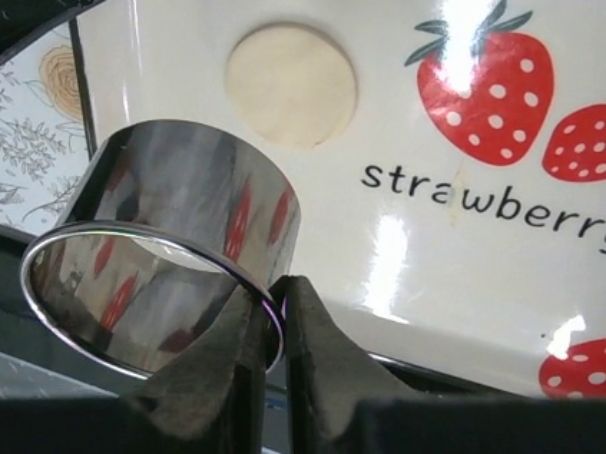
**Question:** How far do you reckon the surface at (446, 249) is from the surface at (467, 216), in meters? Leave out the unit.
**Answer:** 0.022

**Question:** How far do you reckon the surface at (314, 70) is from the surface at (325, 388), in meters? Leave out the unit.
**Answer:** 0.174

**Question:** How far do you reckon the surface at (578, 135) is from the surface at (434, 194), in meters? Leave out the unit.
**Answer:** 0.059

**Question:** So how far away from us is the surface at (325, 388) in this picture, in meters? Leave out the unit.
**Answer:** 0.080

